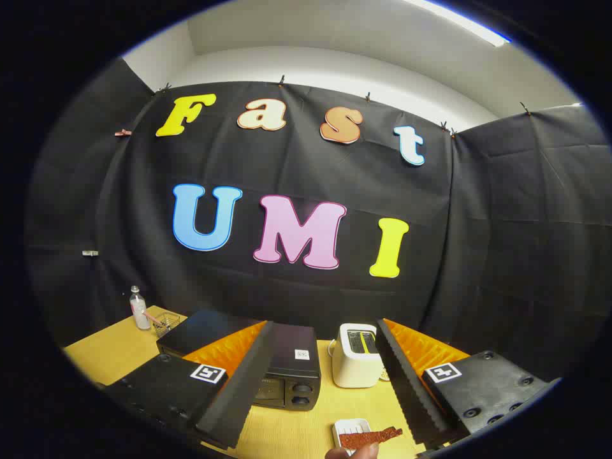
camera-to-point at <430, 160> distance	95.8 cm
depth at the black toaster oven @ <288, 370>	28.7 cm
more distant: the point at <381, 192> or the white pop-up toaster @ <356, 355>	The point at <381, 192>
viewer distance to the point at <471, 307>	67.7 cm
